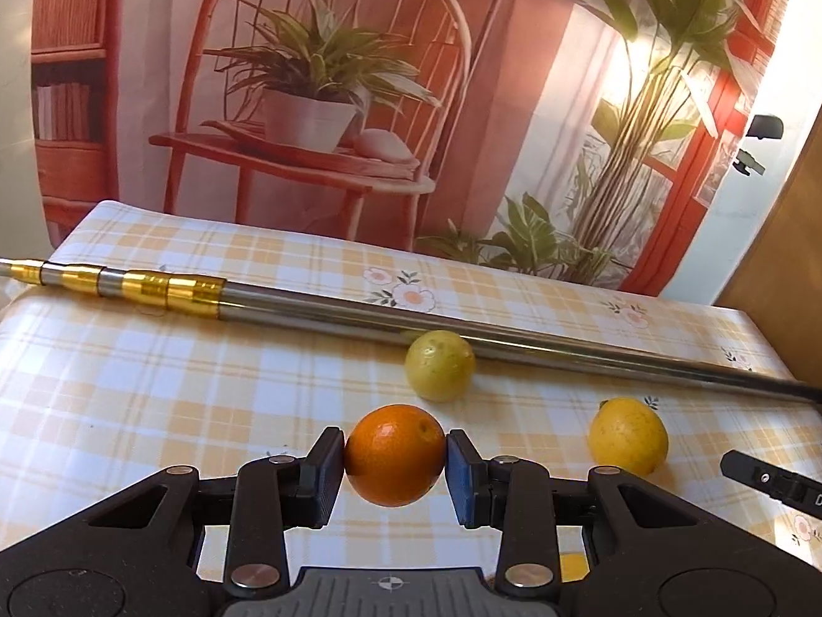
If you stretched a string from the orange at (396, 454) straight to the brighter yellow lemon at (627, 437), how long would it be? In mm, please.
Close to 202 millimetres.
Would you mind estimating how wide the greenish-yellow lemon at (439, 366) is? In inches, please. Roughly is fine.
Looks like 2 inches.
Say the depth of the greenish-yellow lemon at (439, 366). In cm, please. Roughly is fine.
Close to 28 centimetres.
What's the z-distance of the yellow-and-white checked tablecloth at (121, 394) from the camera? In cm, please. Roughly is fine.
It's roughly 24 centimetres from the lens.
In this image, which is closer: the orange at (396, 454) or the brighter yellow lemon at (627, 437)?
Going with the orange.
